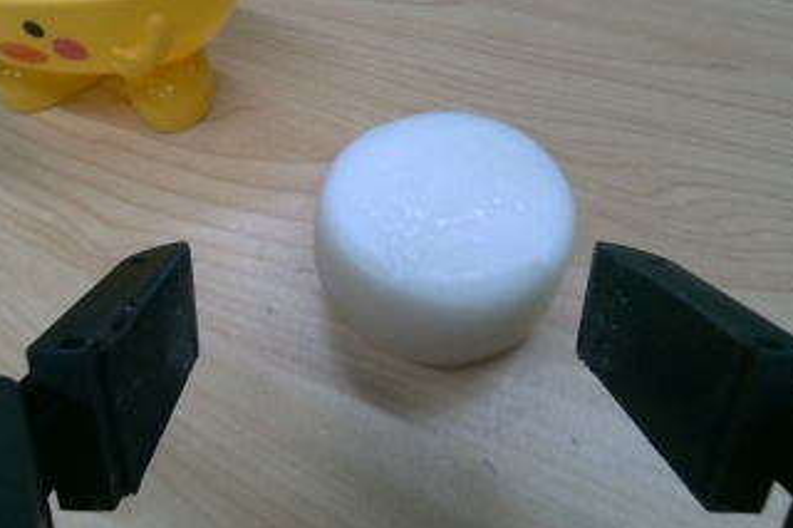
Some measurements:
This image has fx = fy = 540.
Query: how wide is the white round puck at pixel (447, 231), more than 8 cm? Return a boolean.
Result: False
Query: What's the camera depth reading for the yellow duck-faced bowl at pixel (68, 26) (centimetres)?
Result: 15.5 cm
